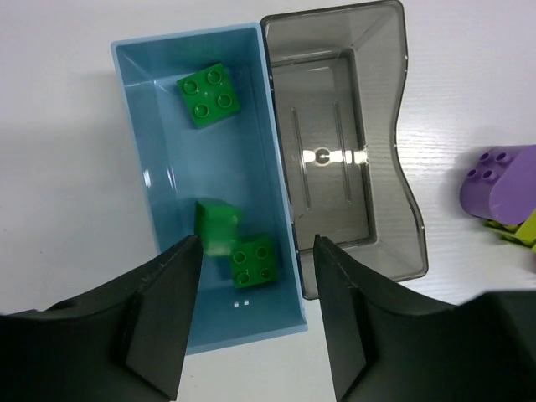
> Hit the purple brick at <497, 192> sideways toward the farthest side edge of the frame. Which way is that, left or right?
left
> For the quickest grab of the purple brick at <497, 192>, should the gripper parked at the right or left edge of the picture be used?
right
